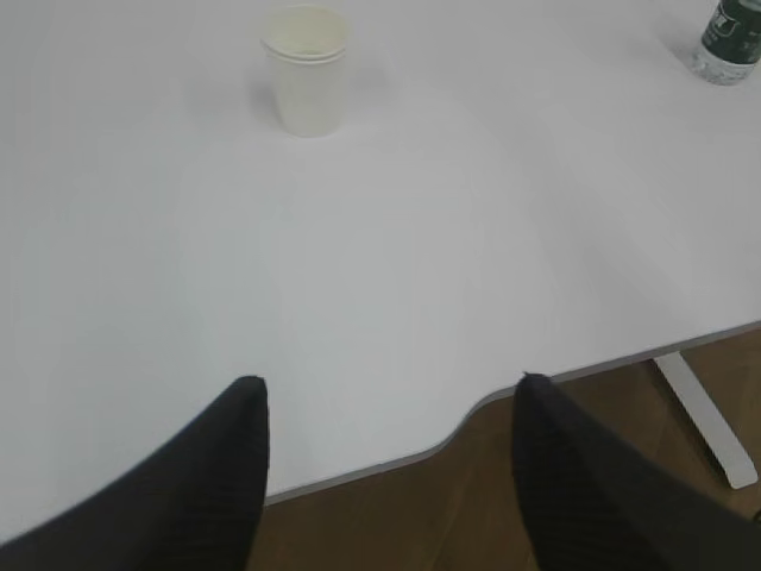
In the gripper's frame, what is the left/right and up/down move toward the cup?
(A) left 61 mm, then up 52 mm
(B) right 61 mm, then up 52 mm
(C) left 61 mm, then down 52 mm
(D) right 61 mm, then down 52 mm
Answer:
A
